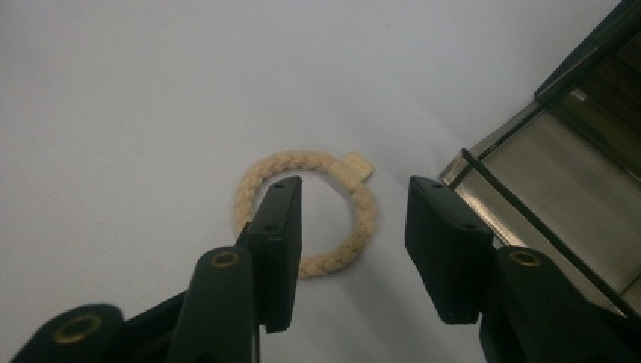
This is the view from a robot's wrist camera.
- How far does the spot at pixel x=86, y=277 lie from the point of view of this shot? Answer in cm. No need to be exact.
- 13 cm
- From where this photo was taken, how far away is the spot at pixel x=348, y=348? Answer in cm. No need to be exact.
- 12 cm
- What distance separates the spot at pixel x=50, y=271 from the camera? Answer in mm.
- 132 mm
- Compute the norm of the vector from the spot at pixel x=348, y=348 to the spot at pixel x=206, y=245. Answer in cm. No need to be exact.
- 7 cm
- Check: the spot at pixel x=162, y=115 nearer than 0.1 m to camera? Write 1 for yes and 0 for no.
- 0
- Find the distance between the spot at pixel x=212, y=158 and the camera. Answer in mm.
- 150 mm
